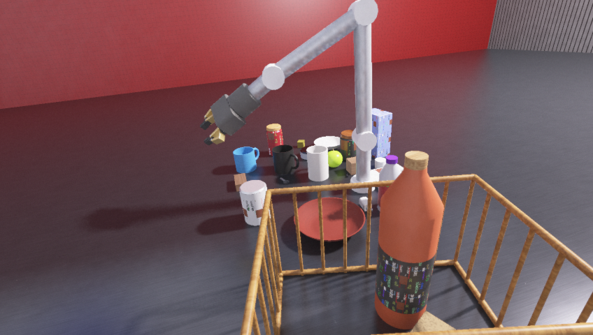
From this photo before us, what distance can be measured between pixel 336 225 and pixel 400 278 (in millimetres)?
314

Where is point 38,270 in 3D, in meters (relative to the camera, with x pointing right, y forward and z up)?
(-0.637, 0.691, -0.255)

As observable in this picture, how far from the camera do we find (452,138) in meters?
1.22

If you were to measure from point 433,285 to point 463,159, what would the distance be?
641 mm

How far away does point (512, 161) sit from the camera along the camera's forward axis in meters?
0.99

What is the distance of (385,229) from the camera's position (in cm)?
42.2

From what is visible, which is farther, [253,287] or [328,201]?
[328,201]

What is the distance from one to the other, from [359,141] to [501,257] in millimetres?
427

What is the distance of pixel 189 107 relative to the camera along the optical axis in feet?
7.20

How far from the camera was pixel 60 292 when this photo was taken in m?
0.62

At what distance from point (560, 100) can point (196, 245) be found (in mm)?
2032

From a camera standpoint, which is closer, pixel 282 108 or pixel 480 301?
pixel 480 301

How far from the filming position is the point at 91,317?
0.56 meters

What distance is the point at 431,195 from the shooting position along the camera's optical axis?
0.39 m

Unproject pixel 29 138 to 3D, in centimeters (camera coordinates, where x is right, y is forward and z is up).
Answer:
(-170.4, 178.3, 18.5)

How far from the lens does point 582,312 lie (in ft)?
1.03

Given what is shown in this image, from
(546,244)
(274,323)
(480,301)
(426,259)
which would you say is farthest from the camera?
(546,244)

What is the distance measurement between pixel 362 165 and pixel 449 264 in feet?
1.17

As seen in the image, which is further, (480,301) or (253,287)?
(480,301)

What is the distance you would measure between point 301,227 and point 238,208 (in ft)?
0.79

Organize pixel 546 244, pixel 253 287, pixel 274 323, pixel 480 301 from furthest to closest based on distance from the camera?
pixel 546 244, pixel 480 301, pixel 274 323, pixel 253 287

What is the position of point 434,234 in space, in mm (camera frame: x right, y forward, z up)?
(197, 399, -95)

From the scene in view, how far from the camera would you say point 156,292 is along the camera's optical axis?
1.966ft
